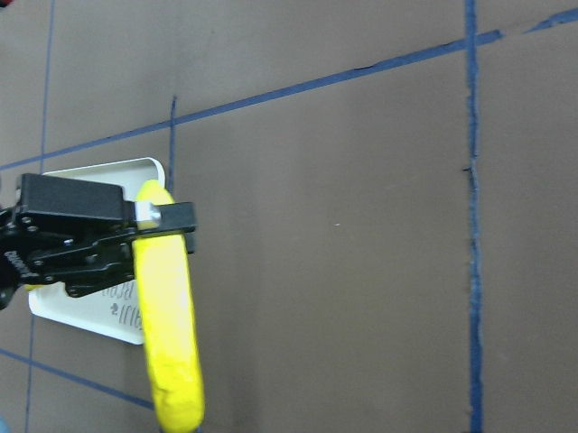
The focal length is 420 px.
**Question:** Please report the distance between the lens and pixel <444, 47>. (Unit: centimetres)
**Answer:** 37.7

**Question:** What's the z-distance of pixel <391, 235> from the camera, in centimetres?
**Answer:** 39.4

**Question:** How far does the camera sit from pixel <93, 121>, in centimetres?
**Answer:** 72.5

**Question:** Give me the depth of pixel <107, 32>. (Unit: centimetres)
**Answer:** 71.9

